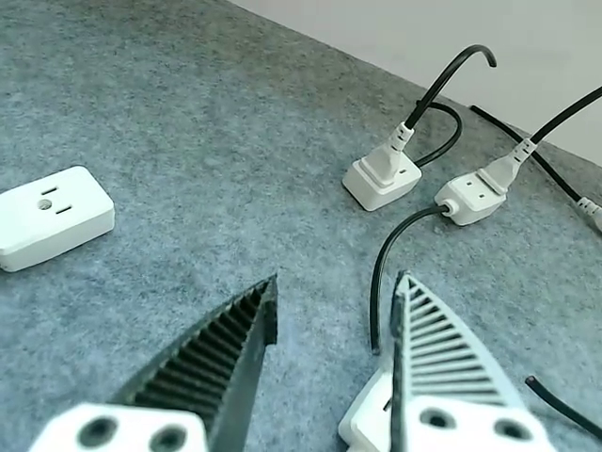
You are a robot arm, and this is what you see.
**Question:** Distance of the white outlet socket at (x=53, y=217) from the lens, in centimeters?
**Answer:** Depth: 18.2 centimeters.

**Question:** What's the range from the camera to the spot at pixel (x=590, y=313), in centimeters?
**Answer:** That's 28.0 centimeters.

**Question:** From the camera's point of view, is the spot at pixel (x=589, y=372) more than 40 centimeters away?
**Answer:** No.

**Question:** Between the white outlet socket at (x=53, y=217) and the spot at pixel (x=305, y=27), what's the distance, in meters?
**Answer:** They're about 0.296 meters apart.

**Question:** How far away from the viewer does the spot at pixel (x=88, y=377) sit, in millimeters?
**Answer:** Around 166 millimeters.

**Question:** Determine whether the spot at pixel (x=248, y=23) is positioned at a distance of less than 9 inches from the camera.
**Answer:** No.

